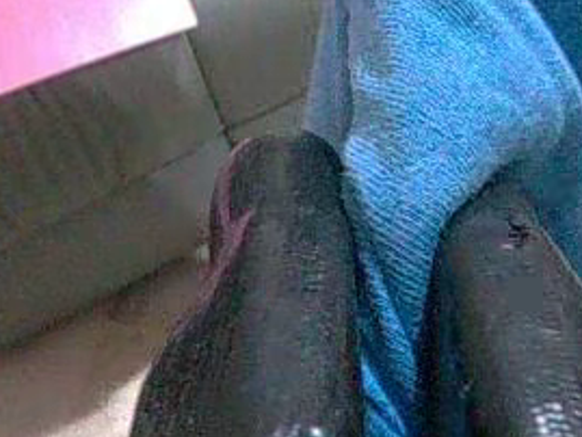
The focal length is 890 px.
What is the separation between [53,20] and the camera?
0.77 m

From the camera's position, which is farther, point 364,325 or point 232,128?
point 232,128

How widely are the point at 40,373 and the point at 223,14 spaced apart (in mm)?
479

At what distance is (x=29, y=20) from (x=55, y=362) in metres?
0.41

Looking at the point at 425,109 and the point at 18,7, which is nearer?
the point at 425,109

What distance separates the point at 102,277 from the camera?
3.128 feet

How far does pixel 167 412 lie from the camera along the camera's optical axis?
64 mm

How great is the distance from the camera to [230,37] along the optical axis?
79.1 cm

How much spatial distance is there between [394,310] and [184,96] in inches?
29.42

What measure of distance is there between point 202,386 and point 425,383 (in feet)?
0.06

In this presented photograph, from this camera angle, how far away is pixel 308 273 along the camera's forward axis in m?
0.07

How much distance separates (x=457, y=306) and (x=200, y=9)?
73.7cm

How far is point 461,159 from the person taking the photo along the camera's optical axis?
0.08 meters

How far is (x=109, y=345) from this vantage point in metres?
1.01

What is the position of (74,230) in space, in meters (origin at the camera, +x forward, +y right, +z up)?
(0.873, -0.212, -0.011)

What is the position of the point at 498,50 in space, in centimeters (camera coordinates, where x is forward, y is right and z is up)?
(8.7, 2.1, 1.7)

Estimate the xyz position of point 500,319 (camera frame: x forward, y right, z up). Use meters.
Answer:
(0.065, 0.015, -0.007)

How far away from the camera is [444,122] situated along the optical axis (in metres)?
0.08

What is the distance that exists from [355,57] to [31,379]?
98.9 centimetres

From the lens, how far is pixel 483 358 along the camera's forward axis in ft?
0.21
